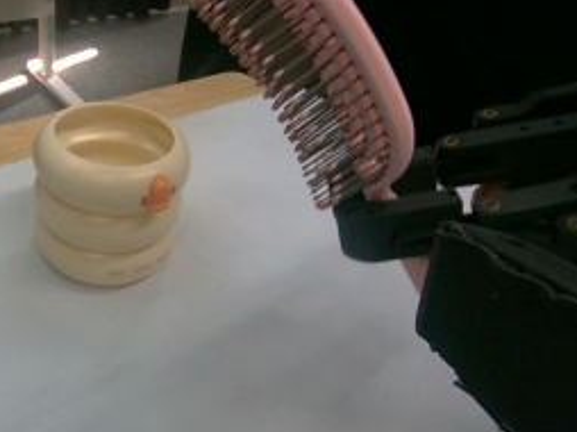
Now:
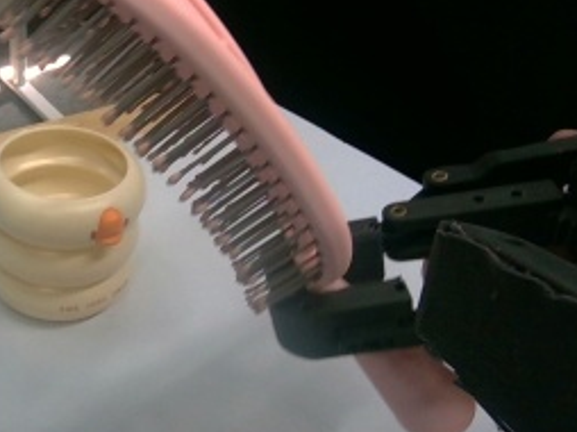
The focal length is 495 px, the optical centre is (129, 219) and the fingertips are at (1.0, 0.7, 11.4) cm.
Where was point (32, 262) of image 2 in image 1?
[84, 227]
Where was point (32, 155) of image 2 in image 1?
[83, 130]
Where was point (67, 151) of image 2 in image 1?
[114, 126]
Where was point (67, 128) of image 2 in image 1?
[114, 104]
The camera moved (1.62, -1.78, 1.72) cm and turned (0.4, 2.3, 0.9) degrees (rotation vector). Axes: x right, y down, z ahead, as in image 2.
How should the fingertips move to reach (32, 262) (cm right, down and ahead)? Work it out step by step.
In image 1: (84, 227)
Lens distortion: small
With the camera's turn undone = (84, 227) rotated by (-0.4, -2.3, -0.9) degrees = (64, 231)
Parallax in x = 64 - 32 = 32 px
Pixels from centre = 64 - 129 = -65 px
Depth = (focal length * move right - pixels from centre * move ahead) / parallax = (495 * 1.62 - (-65) * 1.72) / 32 = (801.9 - (-111.8)) / 32 = 913.7 / 32 = 28.6 cm
Right of the camera = (x - centre x) * depth / focal length = (32 - 129) * 28.6 / 495 = -5.6 cm
Down from the camera = (y - centre y) * depth / focal length = (262 - 219) * 28.6 / 495 = 2.5 cm
From the fingertips = (right, down, depth) - fingertips = (-5.6, 2.5, 28.6) - (1.0, 0.7, 11.4) = (-6.6, 1.8, 17.2) cm
Between the fingers? no
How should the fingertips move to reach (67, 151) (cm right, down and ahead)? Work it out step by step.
In image 1: (114, 126)
Lens distortion: small
With the camera's turn undone = (114, 126) rotated by (-0.4, -2.3, -0.9) degrees = (93, 130)
Parallax in x = 93 - 67 = 26 px
Pixels from centre = 93 - 129 = -36 px
Depth = (focal length * move right - pixels from centre * move ahead) / parallax = (495 * 1.62 - (-36) * 1.72) / 26 = (801.9 - (-61.92)) / 26 = 863.82 / 26 = 33.2 cm
Right of the camera = (x - centre x) * depth / focal length = (67 - 129) * 33.2 / 495 = -4.2 cm
Down from the camera = (y - centre y) * depth / focal length = (151 - 219) * 33.2 / 495 = -4.6 cm
From the fingertips = (right, down, depth) - fingertips = (-4.2, -4.6, 33.2) - (1.0, 0.7, 11.4) = (-5.2, -5.3, 21.8) cm
Between the fingers? no
